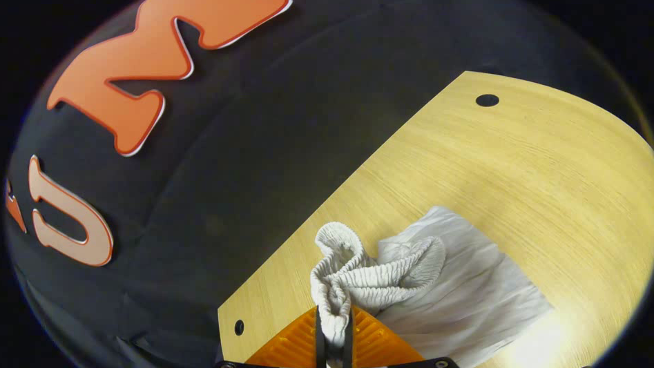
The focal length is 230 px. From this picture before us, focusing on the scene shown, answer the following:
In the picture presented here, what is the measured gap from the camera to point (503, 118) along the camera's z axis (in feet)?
1.04

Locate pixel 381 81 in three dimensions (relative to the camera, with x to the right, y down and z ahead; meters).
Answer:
(0.120, -0.268, 0.444)

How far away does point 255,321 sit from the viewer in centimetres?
39.9

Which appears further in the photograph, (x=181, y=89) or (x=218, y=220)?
(x=218, y=220)

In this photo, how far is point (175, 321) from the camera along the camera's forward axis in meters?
0.41

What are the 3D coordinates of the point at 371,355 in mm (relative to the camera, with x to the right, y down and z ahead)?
(20, 84, 68)

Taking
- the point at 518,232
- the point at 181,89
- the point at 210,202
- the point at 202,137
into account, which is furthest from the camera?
the point at 210,202

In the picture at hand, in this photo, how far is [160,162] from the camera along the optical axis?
1.106 ft

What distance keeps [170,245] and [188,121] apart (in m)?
0.33

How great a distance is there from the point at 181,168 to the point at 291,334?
40.8 centimetres

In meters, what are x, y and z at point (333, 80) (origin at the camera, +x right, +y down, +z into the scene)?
(0.013, -0.239, 0.402)

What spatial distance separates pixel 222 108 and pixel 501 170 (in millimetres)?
483

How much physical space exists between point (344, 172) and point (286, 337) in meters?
0.48

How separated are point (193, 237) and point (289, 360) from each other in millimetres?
489

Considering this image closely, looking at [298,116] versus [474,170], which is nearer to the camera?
[474,170]

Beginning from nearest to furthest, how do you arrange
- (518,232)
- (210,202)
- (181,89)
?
(518,232), (181,89), (210,202)

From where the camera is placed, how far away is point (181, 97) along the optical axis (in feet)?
0.96

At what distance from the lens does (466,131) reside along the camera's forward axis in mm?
374

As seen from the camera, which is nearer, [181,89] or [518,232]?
[518,232]

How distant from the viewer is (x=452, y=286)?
0.603 ft

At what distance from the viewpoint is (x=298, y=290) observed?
38.8cm

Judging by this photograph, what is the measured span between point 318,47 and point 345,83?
10.7cm

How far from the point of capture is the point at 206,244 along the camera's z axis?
1.513ft
